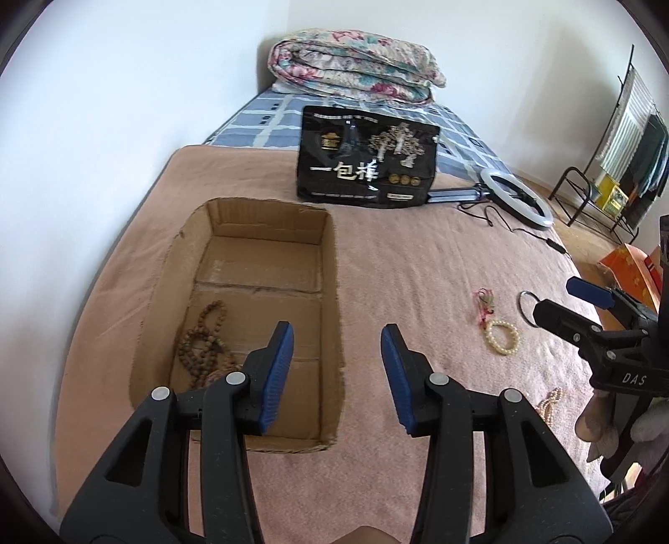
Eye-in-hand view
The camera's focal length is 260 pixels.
Question: Is it the point at (534, 148) or the point at (182, 319) that's closer to the camera?
Answer: The point at (182, 319)

Question: How far is the point at (379, 412) to the point at (192, 381)? Answer in m. Round it.
Answer: 0.19 meters

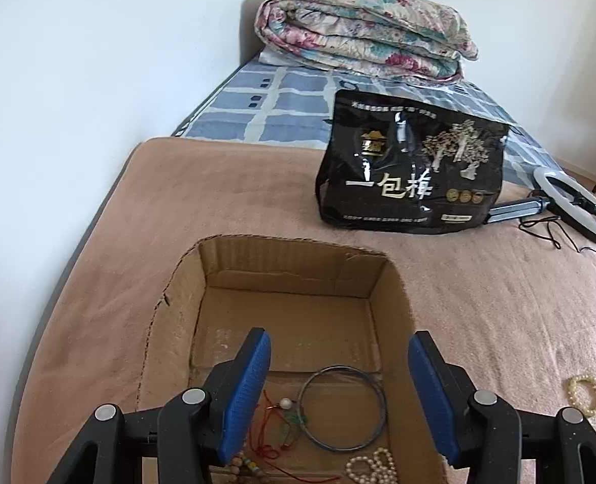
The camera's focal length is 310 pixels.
Question: Is it the point at (508, 227) or the point at (291, 373) that's closer to the camera?
Answer: The point at (291, 373)

Question: How far is the point at (401, 465) to the point at (452, 438)? Answer in m. Round it.
Answer: 0.16 meters

